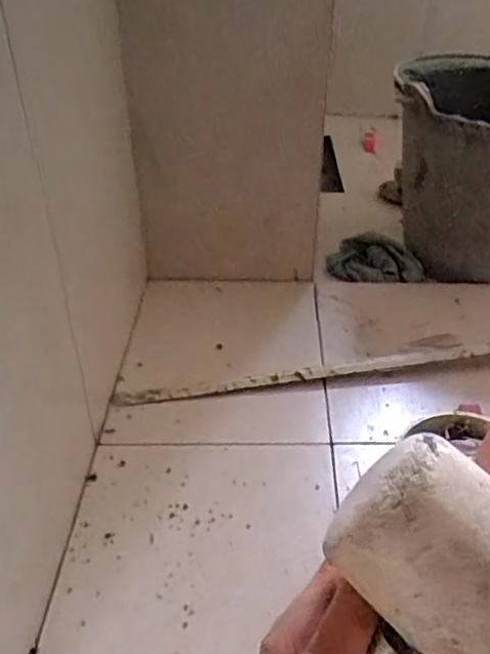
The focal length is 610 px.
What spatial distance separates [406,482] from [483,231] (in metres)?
0.632

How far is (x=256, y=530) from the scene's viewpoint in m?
0.519

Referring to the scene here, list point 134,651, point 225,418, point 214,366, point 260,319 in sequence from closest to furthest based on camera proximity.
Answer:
point 134,651
point 225,418
point 214,366
point 260,319

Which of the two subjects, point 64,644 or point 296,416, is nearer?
point 64,644

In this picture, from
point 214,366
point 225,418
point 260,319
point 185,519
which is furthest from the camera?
point 260,319

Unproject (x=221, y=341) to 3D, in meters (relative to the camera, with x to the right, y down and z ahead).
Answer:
(-0.027, 0.018, 0.725)

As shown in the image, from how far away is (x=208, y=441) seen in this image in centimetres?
60.2

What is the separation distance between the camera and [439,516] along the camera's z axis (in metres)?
0.210

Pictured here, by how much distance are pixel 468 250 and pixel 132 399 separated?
0.472 meters

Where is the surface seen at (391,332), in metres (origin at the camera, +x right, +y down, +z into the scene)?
(0.181, 0.007, 0.740)

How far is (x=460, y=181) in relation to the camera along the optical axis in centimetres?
72.9

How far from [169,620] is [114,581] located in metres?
0.056

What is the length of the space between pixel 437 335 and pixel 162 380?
332mm

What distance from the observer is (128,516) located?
0.536 metres

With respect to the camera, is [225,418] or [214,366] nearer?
[225,418]

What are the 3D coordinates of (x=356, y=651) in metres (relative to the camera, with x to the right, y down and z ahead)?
(0.046, 0.133, 0.247)

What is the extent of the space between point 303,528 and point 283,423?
0.126 m

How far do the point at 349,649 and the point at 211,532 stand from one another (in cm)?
28.4

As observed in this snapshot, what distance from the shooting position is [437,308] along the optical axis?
0.782m

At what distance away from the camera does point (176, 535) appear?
20.48 inches

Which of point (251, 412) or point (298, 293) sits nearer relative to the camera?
point (251, 412)

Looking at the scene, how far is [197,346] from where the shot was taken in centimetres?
71.5

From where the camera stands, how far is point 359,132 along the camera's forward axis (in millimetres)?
1350
